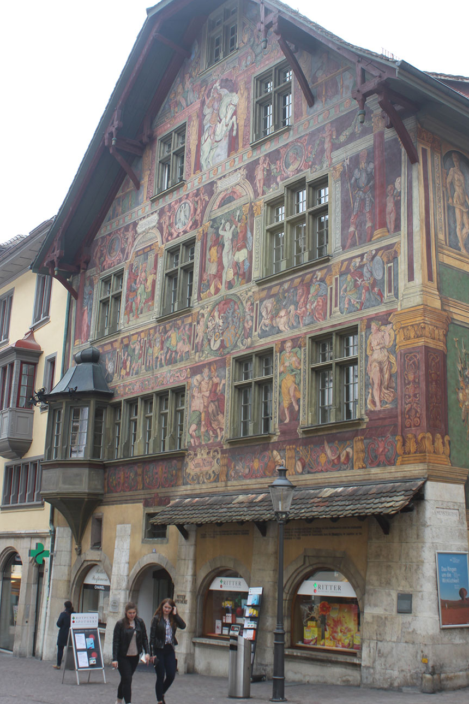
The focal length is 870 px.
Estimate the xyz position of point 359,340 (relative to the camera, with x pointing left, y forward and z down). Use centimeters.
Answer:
(-221, 1537, -20)

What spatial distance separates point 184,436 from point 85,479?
3895 mm

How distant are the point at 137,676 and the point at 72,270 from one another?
12.1 meters

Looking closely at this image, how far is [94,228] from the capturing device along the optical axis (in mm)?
24888

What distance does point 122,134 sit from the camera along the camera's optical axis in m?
23.6

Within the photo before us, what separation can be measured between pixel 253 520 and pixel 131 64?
13132 millimetres

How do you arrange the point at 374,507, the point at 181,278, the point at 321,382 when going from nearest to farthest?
the point at 374,507, the point at 321,382, the point at 181,278

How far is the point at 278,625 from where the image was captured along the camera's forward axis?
503 inches

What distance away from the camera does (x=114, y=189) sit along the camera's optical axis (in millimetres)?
24617

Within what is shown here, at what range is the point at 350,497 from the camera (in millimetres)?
14234

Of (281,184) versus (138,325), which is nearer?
(281,184)

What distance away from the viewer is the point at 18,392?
27658 mm

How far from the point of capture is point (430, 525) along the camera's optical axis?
13566 mm

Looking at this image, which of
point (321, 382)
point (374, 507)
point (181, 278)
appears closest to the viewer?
point (374, 507)

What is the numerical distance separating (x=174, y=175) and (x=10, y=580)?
13.9 metres

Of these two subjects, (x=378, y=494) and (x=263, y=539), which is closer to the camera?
(x=378, y=494)

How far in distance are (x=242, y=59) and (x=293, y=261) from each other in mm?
5900

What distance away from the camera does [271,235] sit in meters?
18.6

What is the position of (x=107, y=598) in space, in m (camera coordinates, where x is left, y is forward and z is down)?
(3.11, 21.39, 6.02)

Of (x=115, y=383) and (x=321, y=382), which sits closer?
(x=321, y=382)

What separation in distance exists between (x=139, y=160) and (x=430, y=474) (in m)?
13.6

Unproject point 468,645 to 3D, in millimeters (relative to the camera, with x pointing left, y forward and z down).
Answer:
(-3666, 13676, 4592)

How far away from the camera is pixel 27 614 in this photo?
2514 cm
